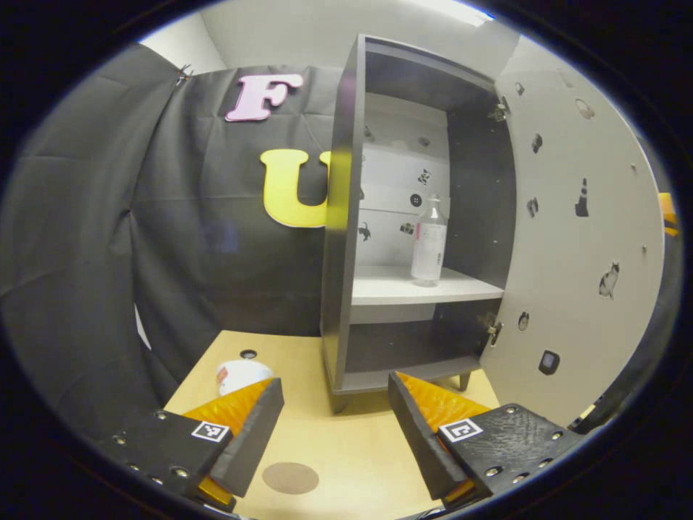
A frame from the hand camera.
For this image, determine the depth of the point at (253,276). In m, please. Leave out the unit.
0.908

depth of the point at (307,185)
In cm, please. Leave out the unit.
90.0

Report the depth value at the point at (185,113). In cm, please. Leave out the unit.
67.6

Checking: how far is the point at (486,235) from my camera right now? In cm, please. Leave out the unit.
60.4

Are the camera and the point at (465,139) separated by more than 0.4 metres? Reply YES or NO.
YES

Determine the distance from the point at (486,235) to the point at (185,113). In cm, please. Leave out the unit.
138.8

